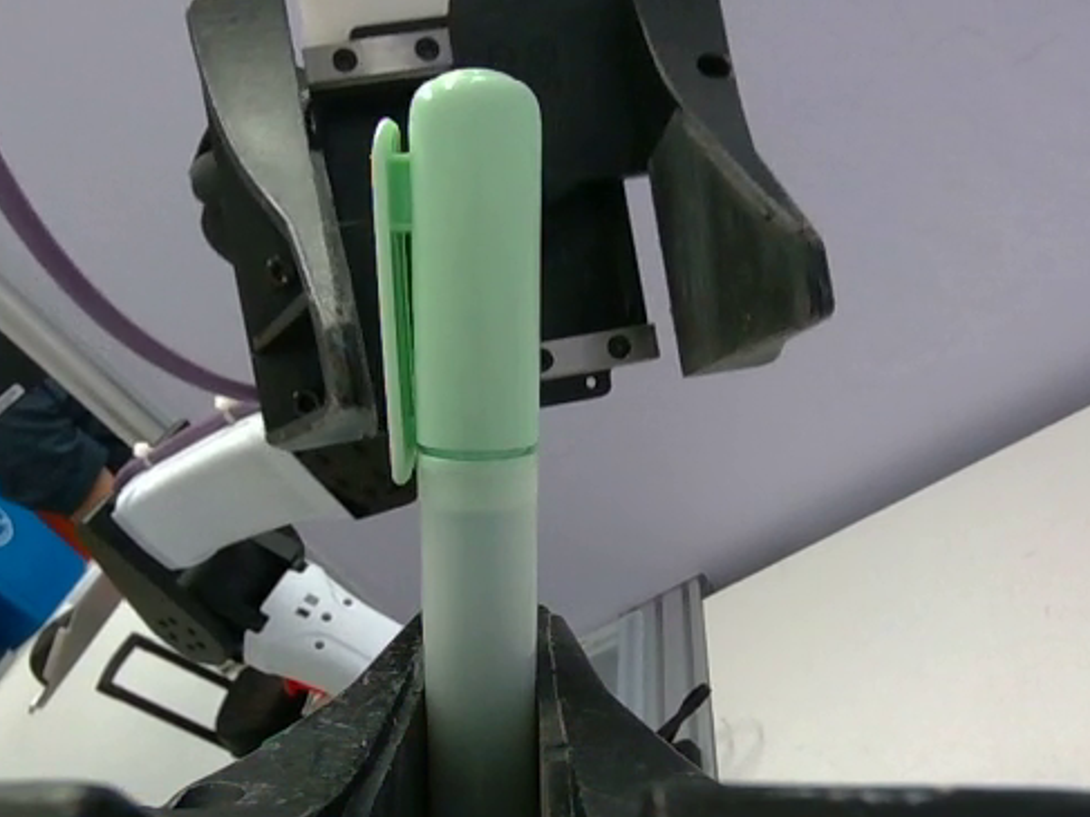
> Check whether the width of the mint-green pen cap at (455,202) is under 3.5 centimetres. Return a boolean.
True
> Could you estimate how far the mint-green pen cap at (455,202) is from the camera in centimetres?
9.2 centimetres.
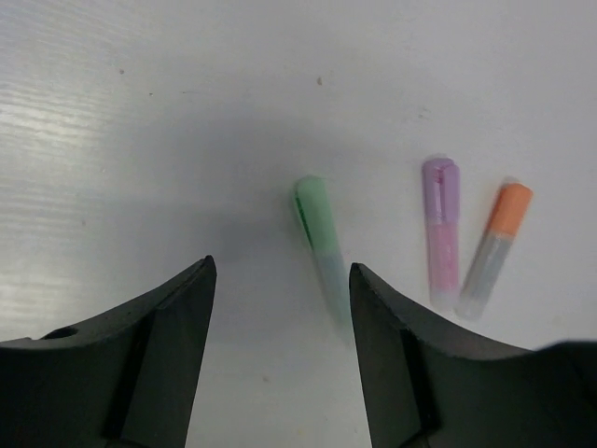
> Could you estimate how far the mint-green pen cap at (312,203) is from the camera in centimetres?
22.5 centimetres.
